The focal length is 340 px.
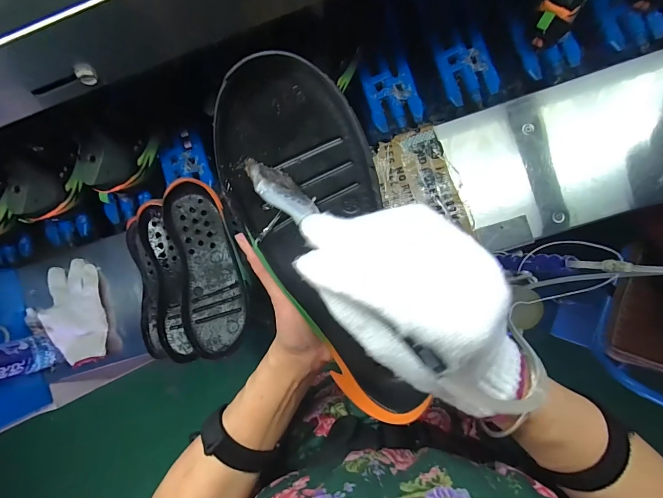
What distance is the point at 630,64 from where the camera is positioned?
927mm

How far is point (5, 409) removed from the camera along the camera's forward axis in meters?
0.61

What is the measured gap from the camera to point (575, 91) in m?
1.07

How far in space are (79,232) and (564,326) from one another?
125.1 cm

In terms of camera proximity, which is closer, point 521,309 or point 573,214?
point 521,309

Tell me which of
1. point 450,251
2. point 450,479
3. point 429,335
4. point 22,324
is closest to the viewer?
point 429,335

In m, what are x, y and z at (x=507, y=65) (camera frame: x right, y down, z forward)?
(0.401, -0.418, 0.771)

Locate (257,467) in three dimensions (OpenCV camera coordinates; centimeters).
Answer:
(-6.6, 19.5, 30.4)

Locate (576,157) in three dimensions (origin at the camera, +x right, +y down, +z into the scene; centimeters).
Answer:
(78.0, -29.2, 107.7)

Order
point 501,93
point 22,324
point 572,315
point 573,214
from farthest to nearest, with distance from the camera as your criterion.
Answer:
1. point 573,214
2. point 572,315
3. point 501,93
4. point 22,324

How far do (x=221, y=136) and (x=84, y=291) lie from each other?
596 millimetres

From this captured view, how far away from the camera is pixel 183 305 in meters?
0.50

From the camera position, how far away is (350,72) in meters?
0.59

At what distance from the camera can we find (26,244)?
71.0 cm

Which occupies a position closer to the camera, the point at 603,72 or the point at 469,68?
the point at 469,68

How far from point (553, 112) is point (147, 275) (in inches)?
51.09

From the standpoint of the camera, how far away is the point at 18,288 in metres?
0.67

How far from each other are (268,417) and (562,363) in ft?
3.46

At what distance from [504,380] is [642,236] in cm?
82.3

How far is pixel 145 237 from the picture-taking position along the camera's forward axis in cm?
55.5

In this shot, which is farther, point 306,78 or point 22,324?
point 22,324

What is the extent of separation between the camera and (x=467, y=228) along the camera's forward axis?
22.92 inches

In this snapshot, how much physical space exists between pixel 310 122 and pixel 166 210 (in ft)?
1.22
